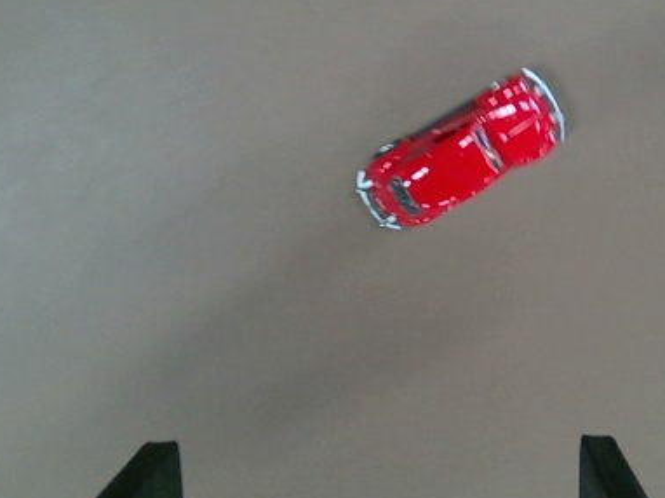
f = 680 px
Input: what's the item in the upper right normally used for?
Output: playing or display
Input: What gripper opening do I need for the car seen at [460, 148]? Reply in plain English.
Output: Just about 0.044 m.
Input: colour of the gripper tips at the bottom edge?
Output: black
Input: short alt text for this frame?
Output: Red toy car on a plain surface
